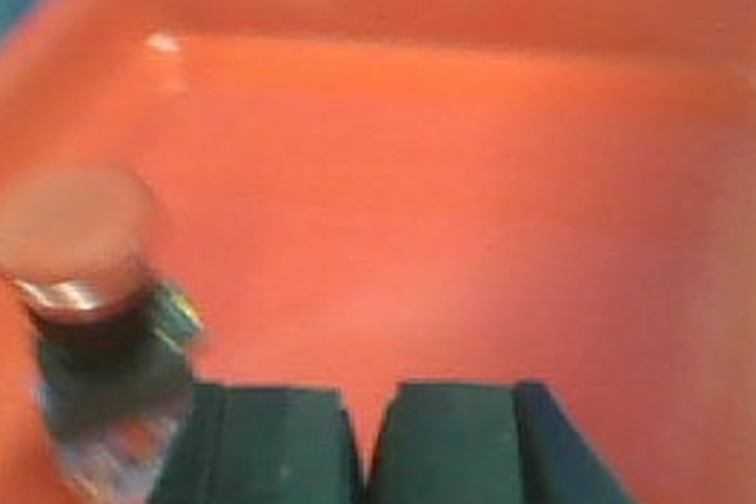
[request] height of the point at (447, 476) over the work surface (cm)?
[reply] 15.6 centimeters
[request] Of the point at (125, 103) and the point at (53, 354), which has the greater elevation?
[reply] the point at (53, 354)
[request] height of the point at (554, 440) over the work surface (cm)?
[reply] 15.5 centimeters
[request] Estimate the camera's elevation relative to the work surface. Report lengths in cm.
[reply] 23.0 centimeters
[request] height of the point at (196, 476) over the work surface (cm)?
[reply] 15.9 centimeters
